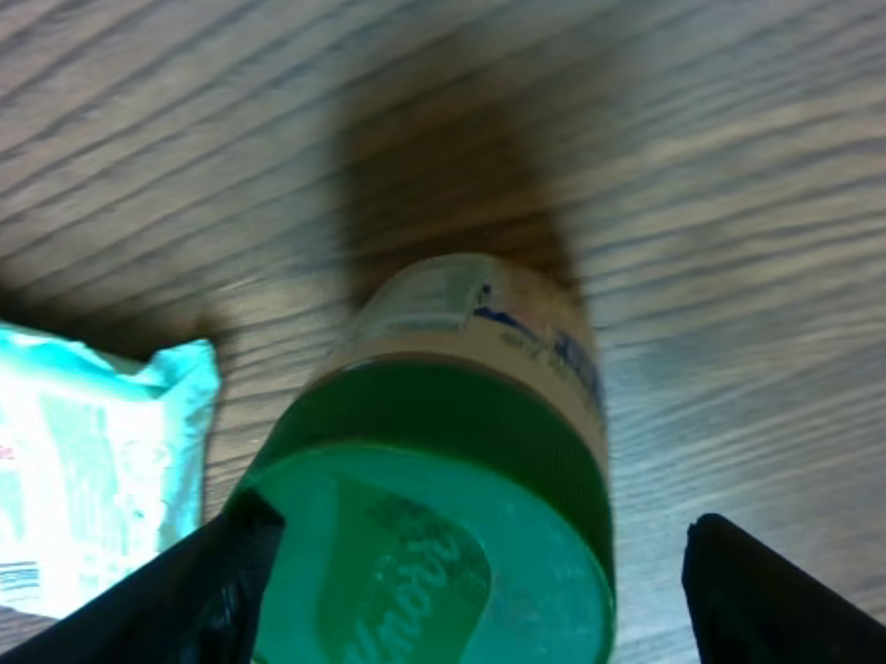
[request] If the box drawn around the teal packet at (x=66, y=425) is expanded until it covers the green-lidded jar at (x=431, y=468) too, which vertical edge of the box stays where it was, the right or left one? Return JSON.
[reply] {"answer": "left"}
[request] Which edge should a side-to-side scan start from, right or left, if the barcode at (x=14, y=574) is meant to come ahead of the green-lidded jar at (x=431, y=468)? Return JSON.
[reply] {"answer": "left"}
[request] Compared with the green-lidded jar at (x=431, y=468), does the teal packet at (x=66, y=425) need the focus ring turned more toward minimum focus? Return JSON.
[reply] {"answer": "no"}
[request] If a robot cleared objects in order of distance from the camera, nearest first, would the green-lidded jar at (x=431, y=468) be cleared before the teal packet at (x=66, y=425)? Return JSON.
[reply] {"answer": "yes"}
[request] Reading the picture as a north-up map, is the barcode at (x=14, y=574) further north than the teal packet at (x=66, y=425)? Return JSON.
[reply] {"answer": "no"}
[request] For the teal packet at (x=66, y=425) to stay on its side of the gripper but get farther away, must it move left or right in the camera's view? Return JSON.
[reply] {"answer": "left"}
